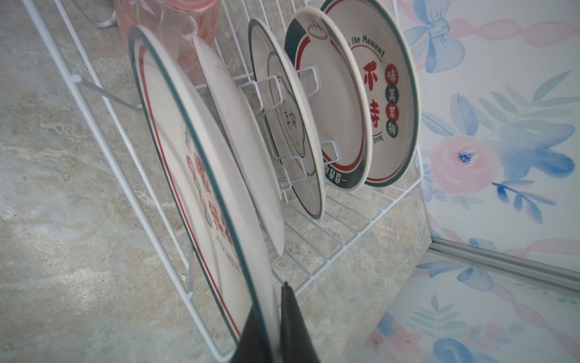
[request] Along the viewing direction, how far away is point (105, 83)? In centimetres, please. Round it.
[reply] approx. 20 centimetres
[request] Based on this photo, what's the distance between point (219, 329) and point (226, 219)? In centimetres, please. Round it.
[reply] approx. 28 centimetres
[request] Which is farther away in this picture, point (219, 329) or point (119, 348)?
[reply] point (219, 329)
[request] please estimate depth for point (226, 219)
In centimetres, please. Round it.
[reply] approx. 6 centimetres
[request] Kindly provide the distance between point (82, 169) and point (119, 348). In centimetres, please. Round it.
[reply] approx. 18 centimetres
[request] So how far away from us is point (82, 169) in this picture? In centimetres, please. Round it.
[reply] approx. 20 centimetres
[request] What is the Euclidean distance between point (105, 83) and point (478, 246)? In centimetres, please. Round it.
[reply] approx. 80 centimetres
